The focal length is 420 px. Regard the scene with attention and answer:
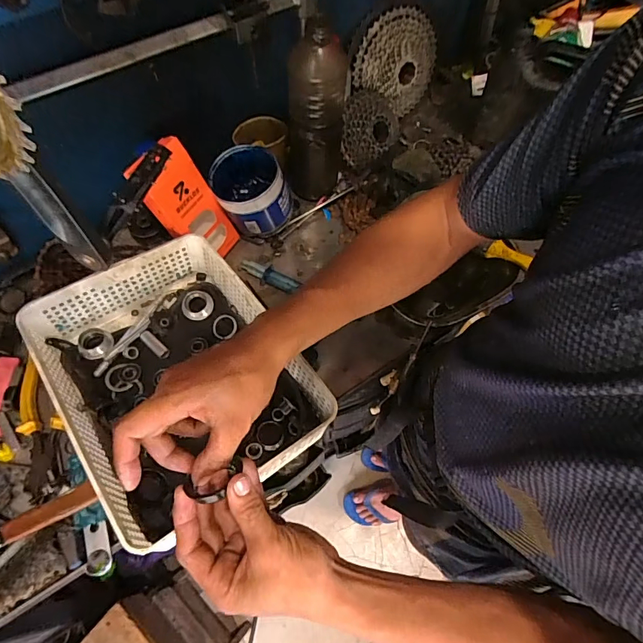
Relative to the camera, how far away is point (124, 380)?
535mm

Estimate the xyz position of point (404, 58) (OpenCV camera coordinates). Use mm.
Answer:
(130, -414, 654)

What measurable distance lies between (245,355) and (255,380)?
2.1 cm

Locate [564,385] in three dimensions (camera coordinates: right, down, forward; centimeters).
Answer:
(14.1, 3.7, 24.1)

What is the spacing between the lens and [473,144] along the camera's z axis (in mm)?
732

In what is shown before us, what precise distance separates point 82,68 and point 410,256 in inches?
15.85

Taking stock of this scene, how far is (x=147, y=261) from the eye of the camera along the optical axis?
1.838 ft

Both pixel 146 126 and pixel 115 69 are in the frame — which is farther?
pixel 146 126

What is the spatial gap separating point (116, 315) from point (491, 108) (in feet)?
2.16

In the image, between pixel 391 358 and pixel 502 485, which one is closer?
pixel 502 485

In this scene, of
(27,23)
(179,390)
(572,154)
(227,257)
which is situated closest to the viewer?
(572,154)

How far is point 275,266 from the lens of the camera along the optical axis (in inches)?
25.28

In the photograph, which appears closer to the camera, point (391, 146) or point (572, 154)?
point (572, 154)

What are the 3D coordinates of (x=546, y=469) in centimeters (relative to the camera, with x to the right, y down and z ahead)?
(14.1, 9.3, 26.1)

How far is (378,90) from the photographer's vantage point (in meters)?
0.68

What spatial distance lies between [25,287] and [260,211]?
1.247 ft

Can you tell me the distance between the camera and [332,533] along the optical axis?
126.0 cm

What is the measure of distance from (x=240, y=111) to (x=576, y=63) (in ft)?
1.52

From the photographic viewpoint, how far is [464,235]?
0.41m

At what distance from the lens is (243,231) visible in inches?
25.59

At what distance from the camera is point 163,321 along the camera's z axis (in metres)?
0.58

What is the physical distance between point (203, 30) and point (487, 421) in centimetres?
52.1

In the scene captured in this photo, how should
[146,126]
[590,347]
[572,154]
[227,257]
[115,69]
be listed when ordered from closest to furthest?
[590,347] < [572,154] < [115,69] < [146,126] < [227,257]
